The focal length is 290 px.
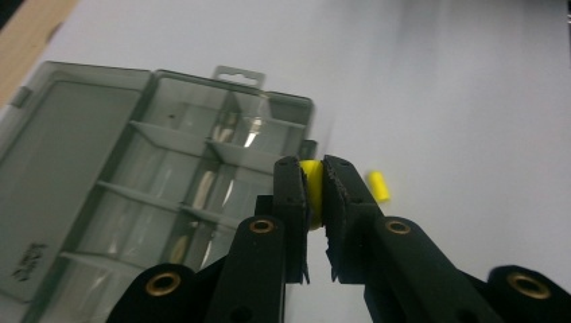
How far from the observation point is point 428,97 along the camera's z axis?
25.7 centimetres

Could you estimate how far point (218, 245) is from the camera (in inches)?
8.58

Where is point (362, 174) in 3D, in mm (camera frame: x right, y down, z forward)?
(62, 10, 234)

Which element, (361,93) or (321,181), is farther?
(361,93)

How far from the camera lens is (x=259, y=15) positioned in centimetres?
30.3

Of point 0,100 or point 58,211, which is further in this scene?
point 0,100

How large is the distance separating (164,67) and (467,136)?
28.3 centimetres

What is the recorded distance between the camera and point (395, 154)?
0.239 m

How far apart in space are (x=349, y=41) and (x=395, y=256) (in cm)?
26.6

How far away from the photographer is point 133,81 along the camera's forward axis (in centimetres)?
25.3

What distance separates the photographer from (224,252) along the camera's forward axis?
216 millimetres

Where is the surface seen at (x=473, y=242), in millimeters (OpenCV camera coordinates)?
(137, 59, 212)

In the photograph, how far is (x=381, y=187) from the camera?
0.218 metres

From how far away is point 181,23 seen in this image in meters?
0.305

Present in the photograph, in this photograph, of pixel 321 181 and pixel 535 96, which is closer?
pixel 321 181

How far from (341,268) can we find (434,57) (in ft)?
0.863

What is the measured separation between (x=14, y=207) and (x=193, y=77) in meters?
0.182

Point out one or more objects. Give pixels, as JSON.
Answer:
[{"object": "small yellow foam plug", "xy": [310, 193]}]
